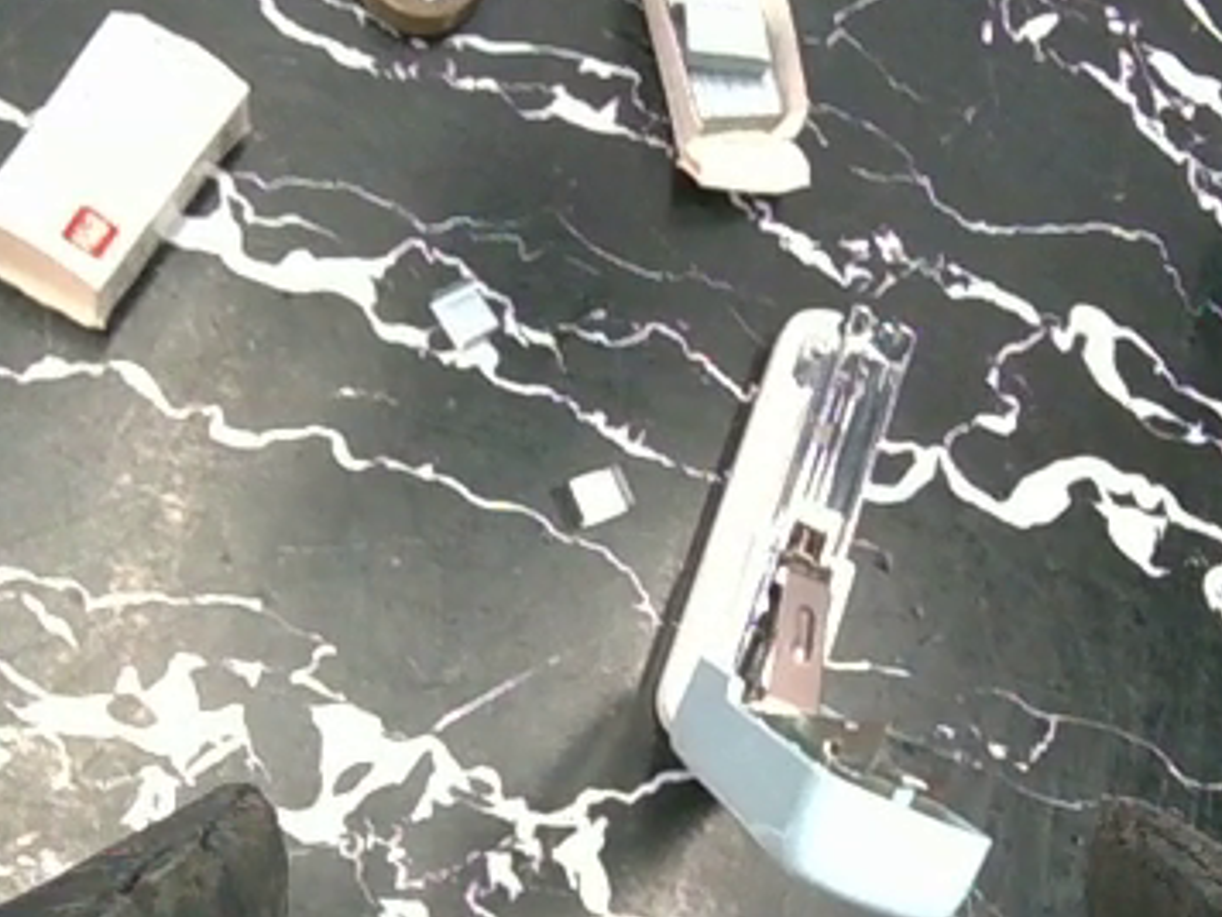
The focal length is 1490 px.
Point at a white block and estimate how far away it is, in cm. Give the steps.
Position in the image: (139, 121)
Endpoints: (21, 290), (197, 44)
Size in the image = sqrt((197 - 21)^2 + (290 - 44)^2) = 302 px
Physical size: about 5.9 cm
Distance = focal length * physical size / size in the image = 1490 * 5.9 / 302 = 29.1 cm
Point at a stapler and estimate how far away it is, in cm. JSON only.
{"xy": [818, 781], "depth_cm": 20.7}
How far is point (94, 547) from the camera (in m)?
0.283
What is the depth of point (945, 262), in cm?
36.3
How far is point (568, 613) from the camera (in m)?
0.313
